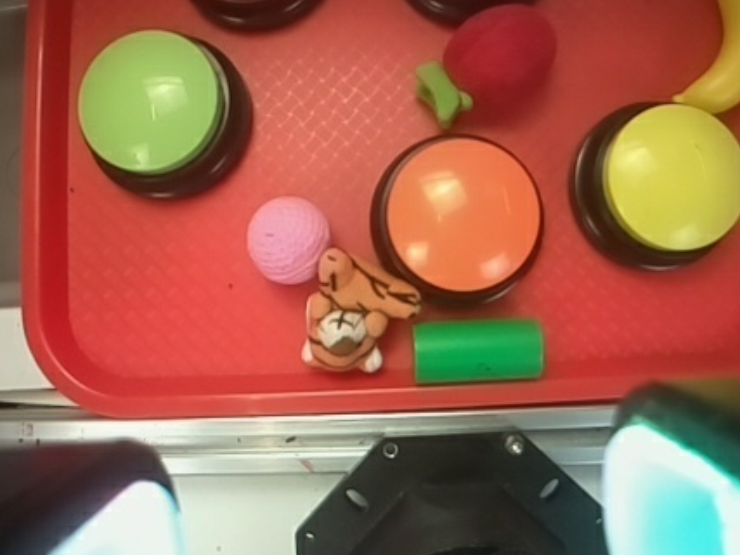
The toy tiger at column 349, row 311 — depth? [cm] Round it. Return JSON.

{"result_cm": 27}

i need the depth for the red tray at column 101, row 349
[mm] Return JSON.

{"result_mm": 290}

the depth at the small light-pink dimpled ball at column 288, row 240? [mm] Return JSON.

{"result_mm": 263}

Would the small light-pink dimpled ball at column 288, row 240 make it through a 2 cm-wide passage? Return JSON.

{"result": false}

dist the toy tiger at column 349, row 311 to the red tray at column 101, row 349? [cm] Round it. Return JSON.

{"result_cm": 13}

